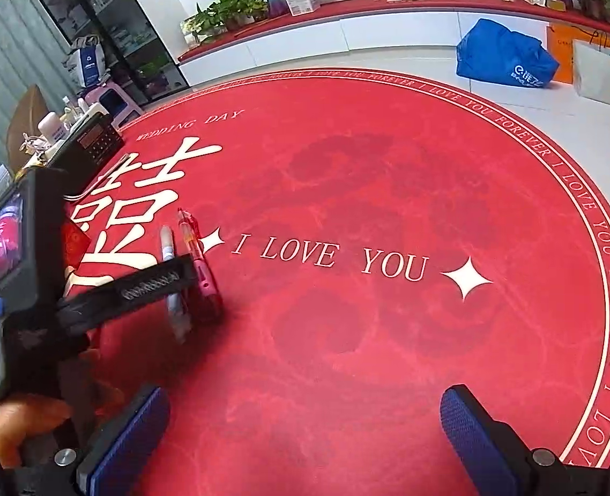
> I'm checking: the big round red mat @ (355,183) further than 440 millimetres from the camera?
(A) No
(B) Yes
(A) No
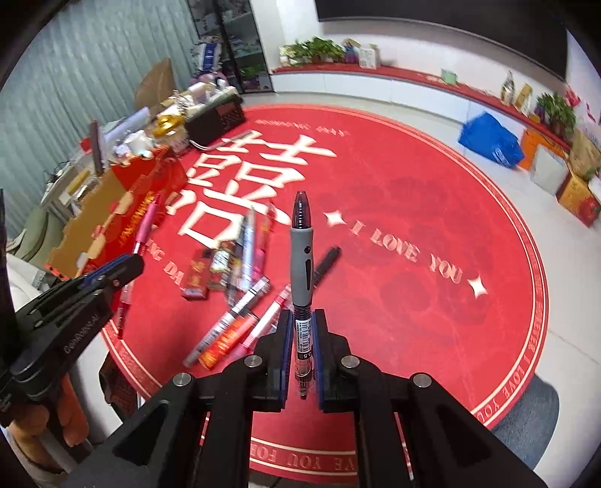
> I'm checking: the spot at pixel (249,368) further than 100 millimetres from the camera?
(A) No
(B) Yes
(A) No
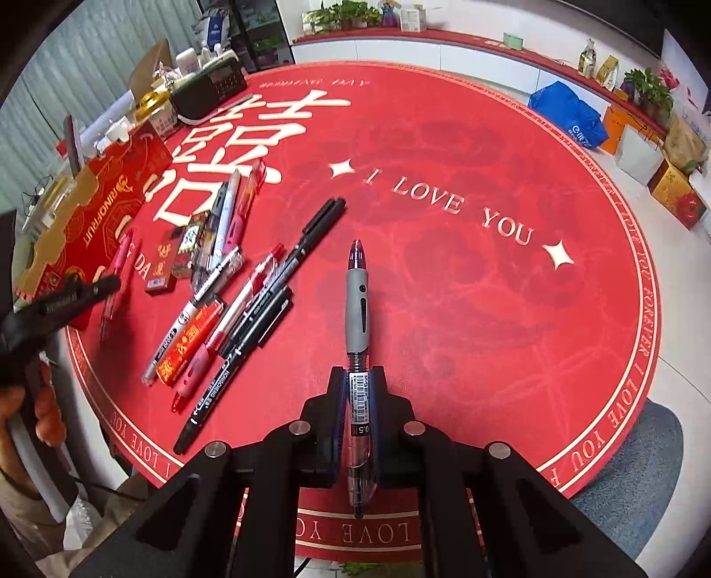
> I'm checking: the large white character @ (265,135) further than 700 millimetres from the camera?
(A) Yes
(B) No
(B) No
